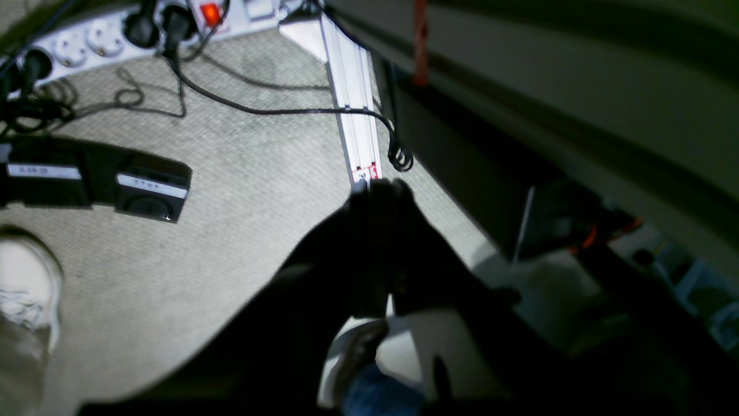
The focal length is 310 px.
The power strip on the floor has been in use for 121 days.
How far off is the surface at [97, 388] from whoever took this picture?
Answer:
The image puts the surface at [97, 388] at a depth of 83.0cm.
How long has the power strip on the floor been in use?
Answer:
It has been in use for 121 days.
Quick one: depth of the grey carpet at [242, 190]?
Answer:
The image puts the grey carpet at [242, 190] at a depth of 61.5cm.
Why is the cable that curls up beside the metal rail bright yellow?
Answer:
The cable that curls up beside the rail is black, not yellow.
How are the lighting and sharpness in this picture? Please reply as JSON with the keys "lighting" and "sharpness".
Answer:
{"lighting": "uneven, with a bright floor and deep shadows", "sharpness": "soft, with blur towards the edges"}
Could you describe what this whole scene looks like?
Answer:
The camera looks down on a pale grey, carpet-like floor with a power strip, loose black cables, black boxes and a metal rail on it. A large dark structure slants across the upper right, and a black shape, probably part of the gripper, rises from the bottom centre. Part of a shoe-like object shows at the left edge.
